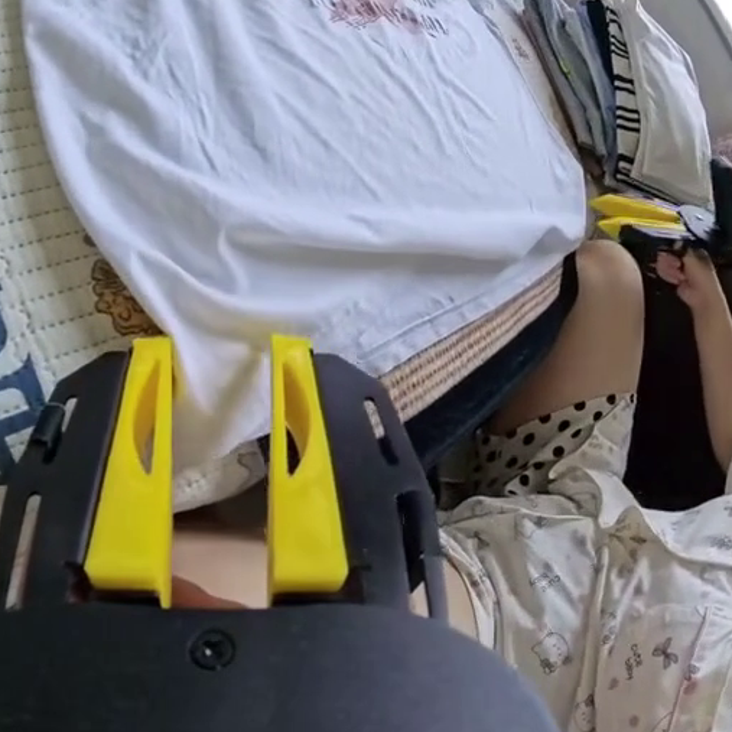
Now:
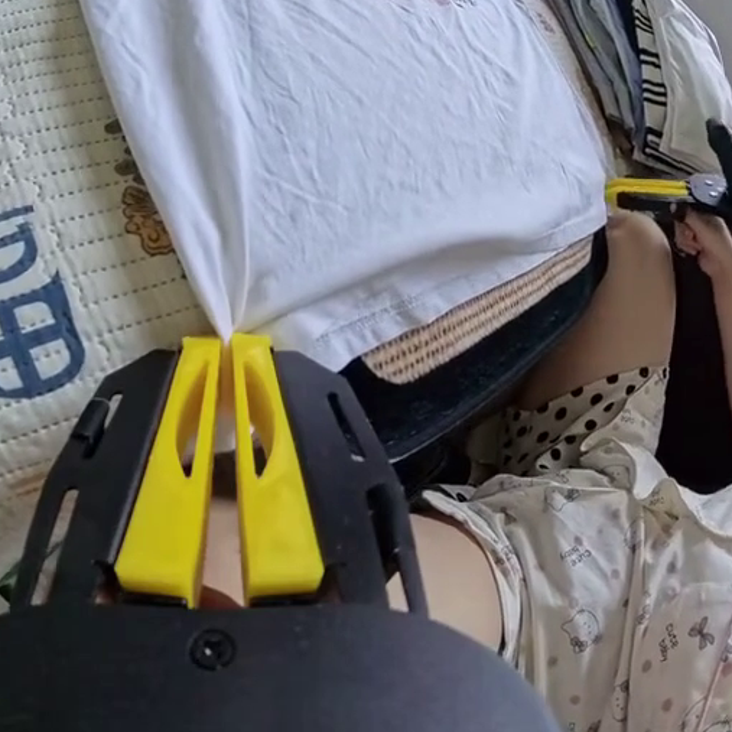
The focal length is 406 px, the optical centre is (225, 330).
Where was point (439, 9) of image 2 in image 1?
[411, 39]
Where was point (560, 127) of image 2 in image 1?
[534, 162]
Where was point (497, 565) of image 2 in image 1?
[472, 586]
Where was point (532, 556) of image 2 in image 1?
[503, 580]
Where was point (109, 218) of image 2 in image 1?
[79, 296]
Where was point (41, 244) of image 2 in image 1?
[10, 326]
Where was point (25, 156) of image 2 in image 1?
out of view
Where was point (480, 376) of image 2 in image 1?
[448, 424]
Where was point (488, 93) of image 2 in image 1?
[464, 134]
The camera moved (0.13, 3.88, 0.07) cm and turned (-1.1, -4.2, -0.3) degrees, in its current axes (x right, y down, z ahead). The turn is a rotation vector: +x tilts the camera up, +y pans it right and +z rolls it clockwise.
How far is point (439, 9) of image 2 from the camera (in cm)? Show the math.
Same point in image 1: (411, 39)
Lens distortion: too large to triangulate
Estimated depth ≈ 33.4 cm
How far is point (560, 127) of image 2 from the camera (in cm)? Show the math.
Same point in image 1: (534, 162)
Lens distortion: too large to triangulate
Estimated depth ≈ 39.0 cm
